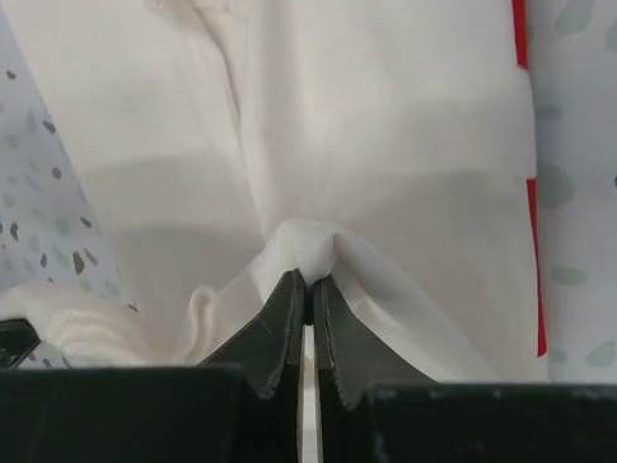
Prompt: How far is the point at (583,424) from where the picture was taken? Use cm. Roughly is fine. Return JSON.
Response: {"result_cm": 3}

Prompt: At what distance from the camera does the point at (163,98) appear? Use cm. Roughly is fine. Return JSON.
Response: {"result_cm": 22}

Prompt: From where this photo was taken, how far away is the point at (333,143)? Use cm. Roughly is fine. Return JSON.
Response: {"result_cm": 18}

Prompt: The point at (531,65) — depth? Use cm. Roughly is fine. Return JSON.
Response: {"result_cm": 15}

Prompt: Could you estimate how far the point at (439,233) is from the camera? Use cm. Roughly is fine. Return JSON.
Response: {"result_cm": 18}

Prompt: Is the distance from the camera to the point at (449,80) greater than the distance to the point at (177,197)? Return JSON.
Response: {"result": false}

